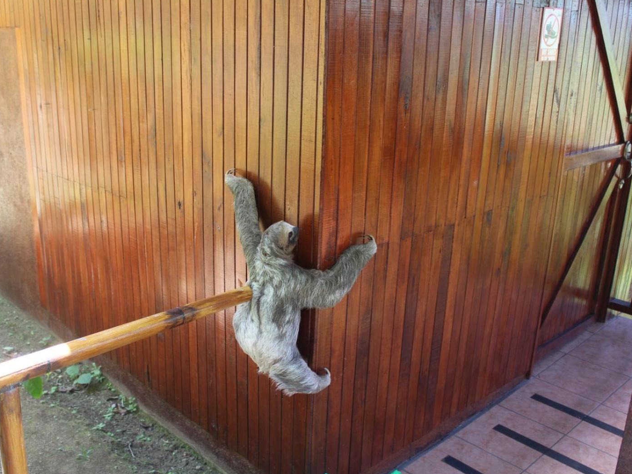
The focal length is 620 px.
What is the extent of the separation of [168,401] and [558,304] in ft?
10.0

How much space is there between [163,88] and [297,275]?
4.59 ft

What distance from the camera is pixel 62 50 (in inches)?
162

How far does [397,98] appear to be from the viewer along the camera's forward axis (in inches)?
113

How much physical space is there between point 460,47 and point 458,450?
2.33 m

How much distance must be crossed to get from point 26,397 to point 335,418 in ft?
8.25

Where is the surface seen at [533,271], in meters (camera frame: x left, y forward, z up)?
(-1.49, 4.28, -0.24)

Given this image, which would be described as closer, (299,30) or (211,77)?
(299,30)

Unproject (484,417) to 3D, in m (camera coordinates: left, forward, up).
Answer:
(-1.11, 4.11, -1.19)

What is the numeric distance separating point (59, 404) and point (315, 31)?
3.24 metres

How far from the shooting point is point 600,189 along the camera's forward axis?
4.89 meters

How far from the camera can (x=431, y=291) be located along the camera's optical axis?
11.4 feet

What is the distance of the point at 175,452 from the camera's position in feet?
12.2

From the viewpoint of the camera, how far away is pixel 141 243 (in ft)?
12.5

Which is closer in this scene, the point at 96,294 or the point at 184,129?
the point at 184,129

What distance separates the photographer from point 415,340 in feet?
11.4

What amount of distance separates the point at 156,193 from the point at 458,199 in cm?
173

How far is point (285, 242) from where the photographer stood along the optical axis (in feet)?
8.78

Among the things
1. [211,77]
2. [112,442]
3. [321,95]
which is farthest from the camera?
[112,442]

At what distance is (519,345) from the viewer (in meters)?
4.36

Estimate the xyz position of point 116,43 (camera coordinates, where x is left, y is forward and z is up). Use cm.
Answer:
(118, 362, 115)

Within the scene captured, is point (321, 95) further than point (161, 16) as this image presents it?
No

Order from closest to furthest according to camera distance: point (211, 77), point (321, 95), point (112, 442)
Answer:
1. point (321, 95)
2. point (211, 77)
3. point (112, 442)
